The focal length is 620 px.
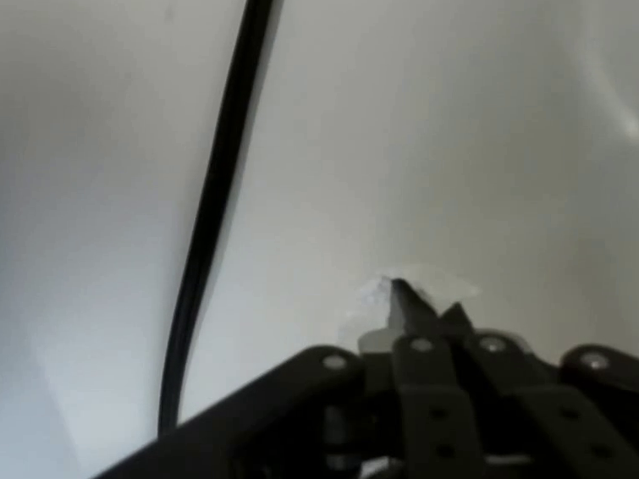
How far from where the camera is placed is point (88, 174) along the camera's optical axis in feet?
0.59

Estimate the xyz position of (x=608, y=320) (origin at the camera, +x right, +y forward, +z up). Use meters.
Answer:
(0.093, 0.201, -0.026)

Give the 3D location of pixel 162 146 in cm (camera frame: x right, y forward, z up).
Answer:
(-4.6, 18.1, 2.7)

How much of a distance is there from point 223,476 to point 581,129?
0.499ft

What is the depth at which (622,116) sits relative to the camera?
0.622 feet

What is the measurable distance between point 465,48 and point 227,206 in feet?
0.27

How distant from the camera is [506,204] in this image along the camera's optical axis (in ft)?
0.63

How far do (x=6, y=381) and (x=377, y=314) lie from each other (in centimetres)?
11.7

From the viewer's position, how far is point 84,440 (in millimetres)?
195

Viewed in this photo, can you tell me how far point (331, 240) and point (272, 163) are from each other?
0.03 meters

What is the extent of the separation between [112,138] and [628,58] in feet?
0.50

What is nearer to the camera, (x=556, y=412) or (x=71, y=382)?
(x=556, y=412)

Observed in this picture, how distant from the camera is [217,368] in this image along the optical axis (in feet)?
0.64

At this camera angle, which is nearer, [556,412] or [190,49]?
[556,412]

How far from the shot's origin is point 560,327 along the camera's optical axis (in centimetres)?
20.0

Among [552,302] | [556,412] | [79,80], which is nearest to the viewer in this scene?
[556,412]

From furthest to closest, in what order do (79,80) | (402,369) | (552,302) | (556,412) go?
(552,302) > (79,80) > (402,369) > (556,412)

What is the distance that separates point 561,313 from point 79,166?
0.15m

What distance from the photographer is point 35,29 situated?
0.566 ft

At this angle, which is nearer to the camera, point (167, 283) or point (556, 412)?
point (556, 412)

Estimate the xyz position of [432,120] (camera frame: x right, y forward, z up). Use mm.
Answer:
(33, 186, 35)

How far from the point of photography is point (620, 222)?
7.70 inches

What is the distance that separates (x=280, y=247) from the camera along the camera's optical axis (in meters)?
0.19
